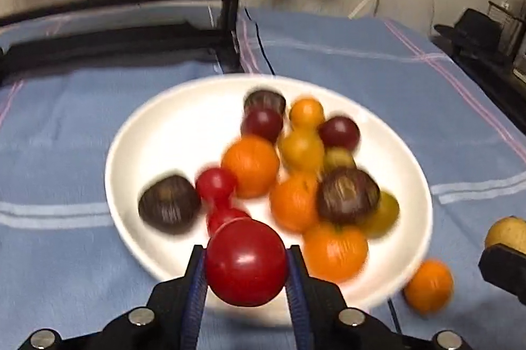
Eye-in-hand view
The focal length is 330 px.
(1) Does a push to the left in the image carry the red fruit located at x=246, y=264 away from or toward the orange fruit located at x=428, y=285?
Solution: away from
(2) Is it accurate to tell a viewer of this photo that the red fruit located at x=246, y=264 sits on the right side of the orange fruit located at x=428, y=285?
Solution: no
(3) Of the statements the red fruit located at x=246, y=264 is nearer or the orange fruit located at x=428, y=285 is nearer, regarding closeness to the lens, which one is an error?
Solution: the orange fruit is nearer
